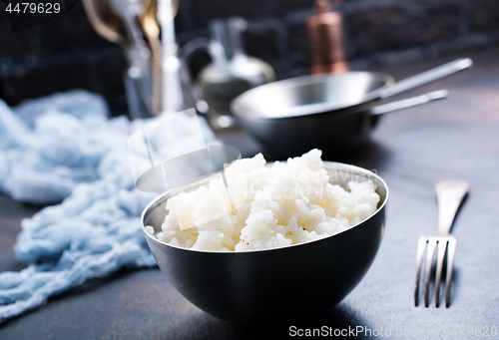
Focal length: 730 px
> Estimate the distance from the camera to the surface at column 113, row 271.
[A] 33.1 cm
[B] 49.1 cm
[B] 49.1 cm
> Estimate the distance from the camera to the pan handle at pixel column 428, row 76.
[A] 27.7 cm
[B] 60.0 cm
[B] 60.0 cm
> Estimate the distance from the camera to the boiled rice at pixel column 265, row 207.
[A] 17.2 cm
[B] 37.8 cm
[B] 37.8 cm
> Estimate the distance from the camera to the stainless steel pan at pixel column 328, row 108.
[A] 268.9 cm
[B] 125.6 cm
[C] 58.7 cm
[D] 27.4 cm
[C] 58.7 cm
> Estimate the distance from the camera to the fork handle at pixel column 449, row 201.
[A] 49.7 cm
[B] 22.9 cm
[A] 49.7 cm
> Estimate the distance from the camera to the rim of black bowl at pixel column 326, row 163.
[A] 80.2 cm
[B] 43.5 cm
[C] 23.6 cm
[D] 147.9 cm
[B] 43.5 cm
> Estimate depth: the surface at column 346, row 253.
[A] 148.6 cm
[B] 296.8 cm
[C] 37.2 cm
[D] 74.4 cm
[C] 37.2 cm
